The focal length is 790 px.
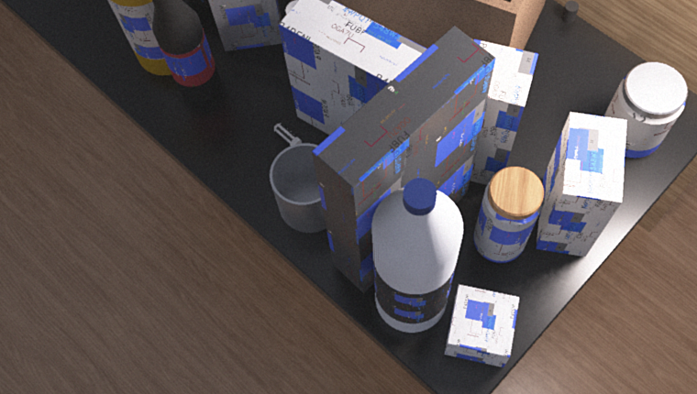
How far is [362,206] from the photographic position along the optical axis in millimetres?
752

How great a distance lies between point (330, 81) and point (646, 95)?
37.8 centimetres

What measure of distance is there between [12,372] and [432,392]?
1.19 m

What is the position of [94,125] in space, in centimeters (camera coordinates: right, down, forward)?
(-64.9, -18.1, 201.7)

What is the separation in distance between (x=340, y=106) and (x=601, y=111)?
0.36 meters

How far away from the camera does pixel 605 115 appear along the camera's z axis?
1031 millimetres

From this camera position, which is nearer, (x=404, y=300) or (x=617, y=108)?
(x=404, y=300)

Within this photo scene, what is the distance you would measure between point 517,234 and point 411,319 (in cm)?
15.5

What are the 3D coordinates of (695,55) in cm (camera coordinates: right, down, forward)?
(58.0, -23.7, 132.3)

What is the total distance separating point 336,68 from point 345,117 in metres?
0.11

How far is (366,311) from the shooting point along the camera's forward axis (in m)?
0.97

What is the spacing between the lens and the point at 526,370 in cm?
171.2

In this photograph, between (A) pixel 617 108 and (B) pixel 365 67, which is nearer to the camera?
(B) pixel 365 67

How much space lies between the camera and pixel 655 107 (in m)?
0.94

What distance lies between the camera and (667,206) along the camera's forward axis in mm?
1700

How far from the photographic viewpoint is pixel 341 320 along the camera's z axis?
5.831ft

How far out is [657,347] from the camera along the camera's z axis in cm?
171.9

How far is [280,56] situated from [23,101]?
3.902 ft

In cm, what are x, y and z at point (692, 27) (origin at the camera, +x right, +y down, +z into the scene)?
(55.8, -27.6, 128.2)

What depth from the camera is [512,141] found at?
3.004 feet
